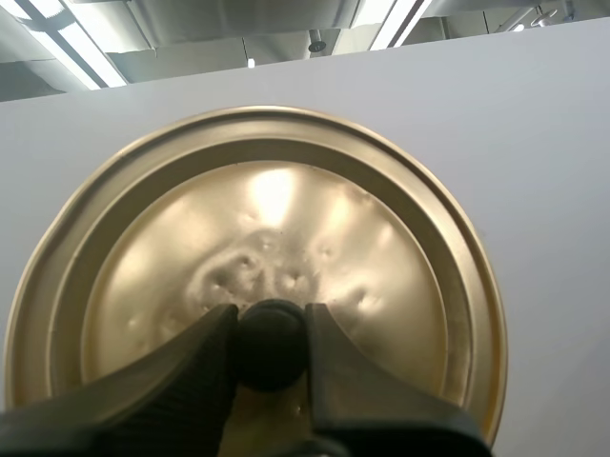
Query: I want to know how far the surface at (12, 116) is from the camera. [centimeters]
Result: 40.0 cm
Query: Checking: how far is the surface at (562, 101) from my camera right now? [centimeters]
Result: 47.4 cm
Query: Estimate the distance between the camera and the surface at (379, 85). [centimeters]
Result: 45.2 cm
Query: Are the camera and the surface at (470, 171) less than 30 cm apart?
Result: no
Query: Roughly how far is the surface at (158, 61) from the surface at (379, 85) in the actual scene? [centimeters]
Result: 151.7 cm
Query: farther from camera: the surface at (512, 263) than the surface at (158, 61)?
Result: no
